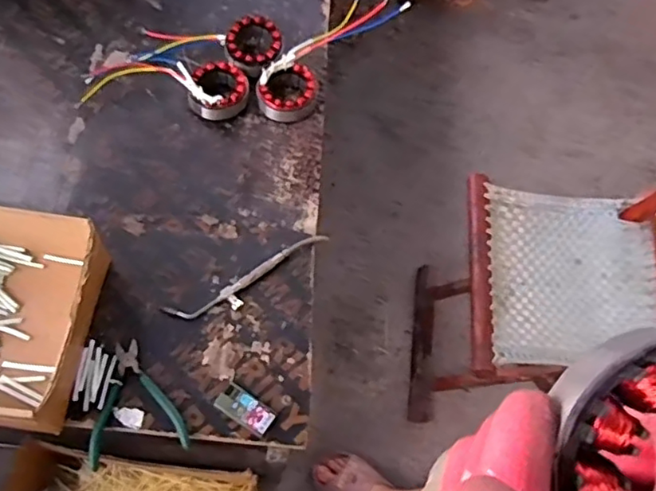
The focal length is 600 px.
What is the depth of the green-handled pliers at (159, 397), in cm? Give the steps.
Opposite edges: (135, 341), (93, 471)
Physical span across the view ≈ 16.1 cm
Apparent span = √((135 - 93)² + (471 - 341)²) = 137 px
Distance from the camera = focal length × physical span / apparent span = 600 × 16.1 / 137 = 70.5 cm
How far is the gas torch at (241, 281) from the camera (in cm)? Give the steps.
Opposite edges: (169, 316), (329, 238)
Physical span across the view ≈ 22.7 cm
Apparent span = √((329 - 169)² + (316 - 238)²) = 178 px
Distance from the camera = focal length × physical span / apparent span = 600 × 22.7 / 178 = 76.5 cm
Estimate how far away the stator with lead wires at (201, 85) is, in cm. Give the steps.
Opposite edges: (83, 94), (250, 93)
Physical span across the view ≈ 24.7 cm
Apparent span = √((250 - 83)² + (94 - 93)²) = 167 px
Distance from the camera = focal length × physical span / apparent span = 600 × 24.7 / 167 = 88.7 cm
